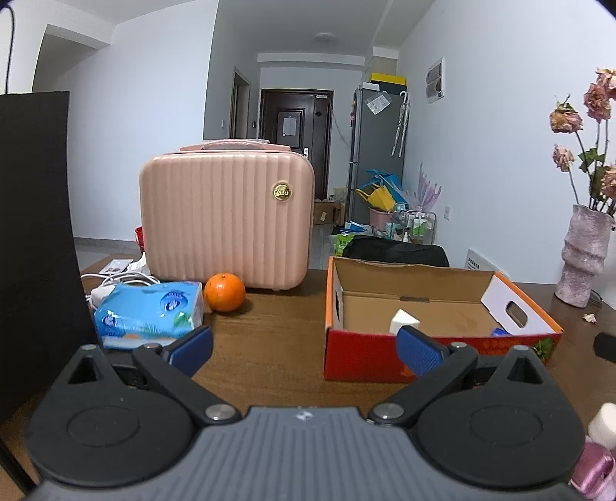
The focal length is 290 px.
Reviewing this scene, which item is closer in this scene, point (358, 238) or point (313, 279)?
point (313, 279)

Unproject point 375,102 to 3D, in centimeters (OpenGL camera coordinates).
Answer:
(72.2, 162.1, -263.6)

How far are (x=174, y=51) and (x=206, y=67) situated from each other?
437 millimetres

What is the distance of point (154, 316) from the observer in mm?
312

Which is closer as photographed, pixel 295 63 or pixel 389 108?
pixel 389 108

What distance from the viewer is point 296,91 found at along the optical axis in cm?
416.6

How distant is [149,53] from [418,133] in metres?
2.842

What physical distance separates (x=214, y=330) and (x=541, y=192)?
1.232 m

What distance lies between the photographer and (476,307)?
18.87 inches

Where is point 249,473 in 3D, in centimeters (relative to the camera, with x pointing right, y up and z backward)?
(-1.0, -3.9, -4.0)

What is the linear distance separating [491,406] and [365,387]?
267 mm

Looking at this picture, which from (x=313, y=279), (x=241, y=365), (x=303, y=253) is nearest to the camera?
(x=241, y=365)

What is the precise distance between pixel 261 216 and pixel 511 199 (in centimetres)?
121.8

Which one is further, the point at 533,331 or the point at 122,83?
the point at 122,83

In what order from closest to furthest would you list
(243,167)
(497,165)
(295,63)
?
(243,167) → (497,165) → (295,63)

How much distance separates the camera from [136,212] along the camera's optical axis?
265.9 cm

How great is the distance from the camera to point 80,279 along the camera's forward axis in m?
0.281

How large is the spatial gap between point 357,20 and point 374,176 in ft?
6.316

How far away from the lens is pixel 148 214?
1.464 feet

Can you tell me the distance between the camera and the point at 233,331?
38.6 cm

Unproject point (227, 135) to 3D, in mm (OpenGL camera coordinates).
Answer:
(-926, 1441, -3097)

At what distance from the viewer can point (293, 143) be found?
4489 millimetres

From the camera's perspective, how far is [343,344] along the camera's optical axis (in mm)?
283
